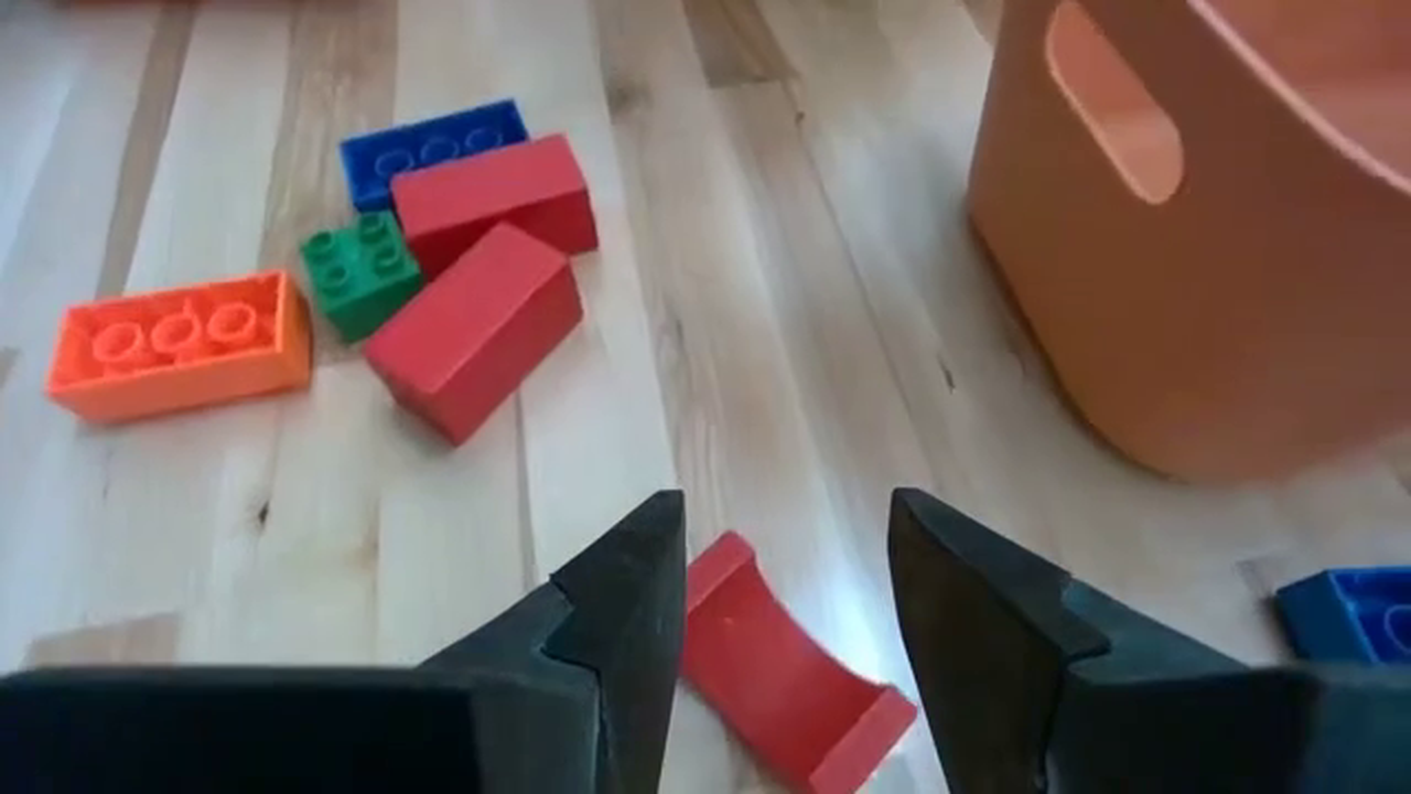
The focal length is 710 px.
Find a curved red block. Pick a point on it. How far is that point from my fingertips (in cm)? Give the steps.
Where the fingertips would meet: at (781, 525), depth ≈ 10.9 cm
Curved red block: at (785, 667), depth ≈ 18.0 cm
Forward = object depth − fingertip depth = 18.0 − 10.9 = 7.1 cm
Right of the fingertips ≈ 0.8 cm
Down from the fingertips ≈ 4.8 cm
Distance = √(forward² + right² + down²) = √(7.1² + 0.8² + 4.8²) = 8.6 cm
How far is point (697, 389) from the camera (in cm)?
23.0
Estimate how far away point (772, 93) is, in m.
0.303
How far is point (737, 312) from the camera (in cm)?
24.6
